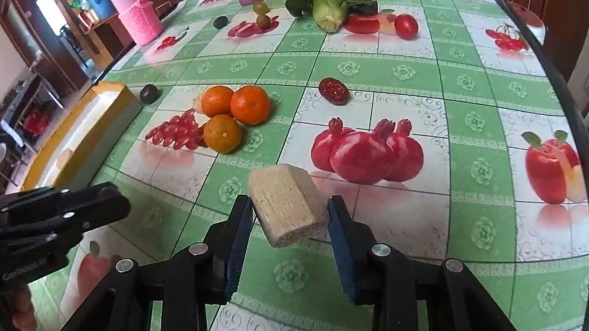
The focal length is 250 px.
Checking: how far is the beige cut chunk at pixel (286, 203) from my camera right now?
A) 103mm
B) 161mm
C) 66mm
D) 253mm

A

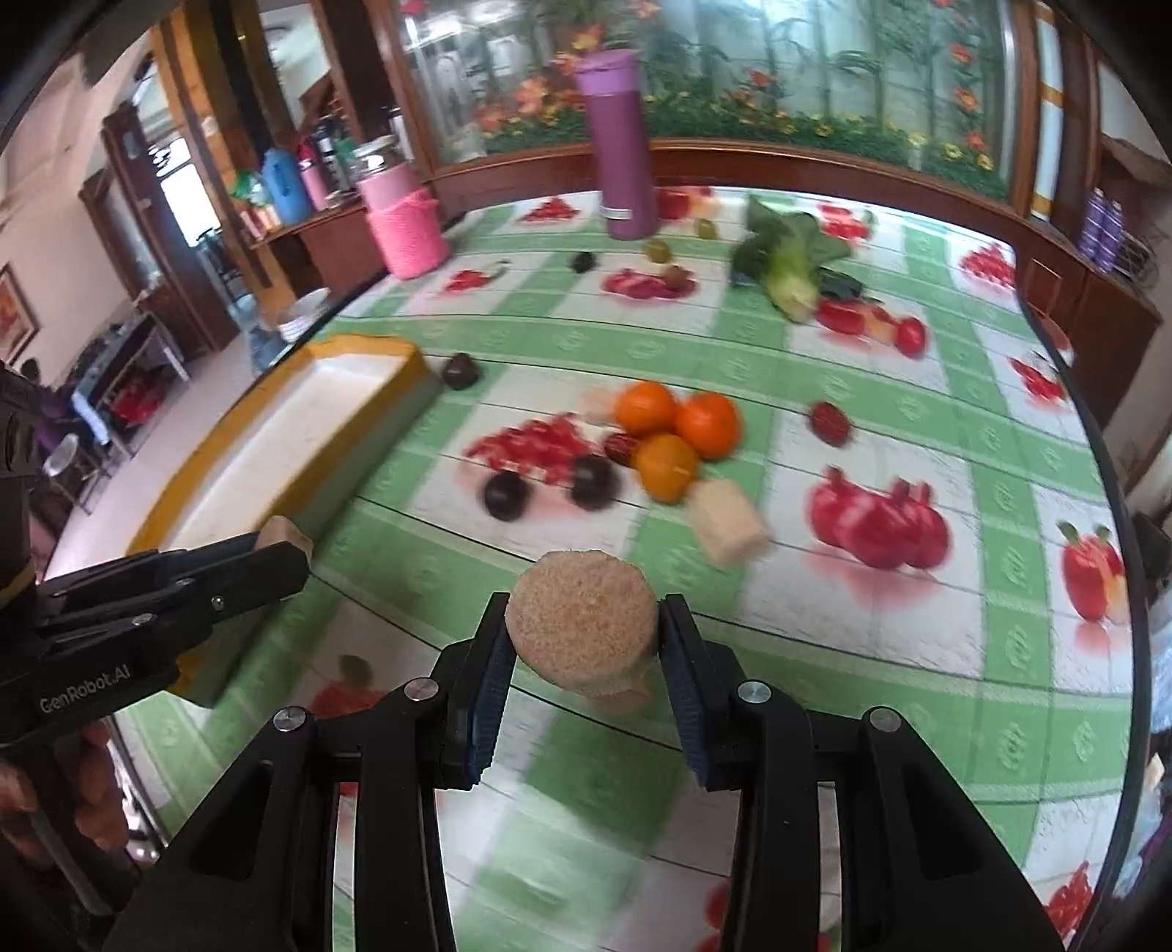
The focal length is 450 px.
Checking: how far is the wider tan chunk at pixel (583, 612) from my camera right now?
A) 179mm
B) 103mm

B

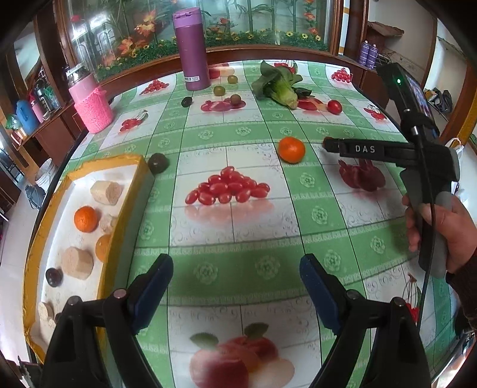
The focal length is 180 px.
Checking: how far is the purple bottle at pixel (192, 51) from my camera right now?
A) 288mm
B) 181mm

A

